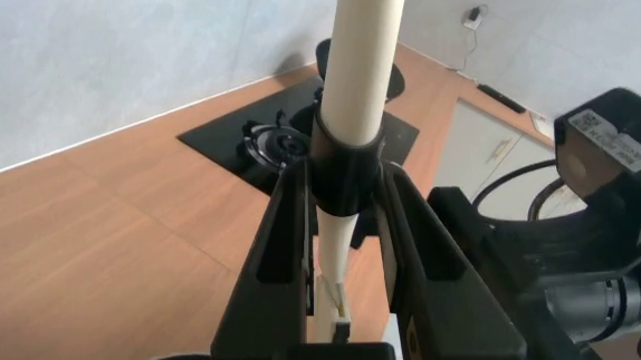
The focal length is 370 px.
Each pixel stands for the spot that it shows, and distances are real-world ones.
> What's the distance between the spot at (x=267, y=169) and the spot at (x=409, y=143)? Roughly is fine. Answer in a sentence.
Going straight from the spot at (x=267, y=169) to the spot at (x=409, y=143) covers 58 centimetres.
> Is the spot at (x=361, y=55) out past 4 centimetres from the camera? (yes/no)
yes
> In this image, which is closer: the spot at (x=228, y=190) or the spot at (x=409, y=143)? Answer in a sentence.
Comparing how far the spot at (x=228, y=190) and the spot at (x=409, y=143) are from the camera, the nearer is the spot at (x=228, y=190).
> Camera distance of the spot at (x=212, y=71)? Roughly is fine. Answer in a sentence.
The distance from the camera to the spot at (x=212, y=71) is 71 centimetres.
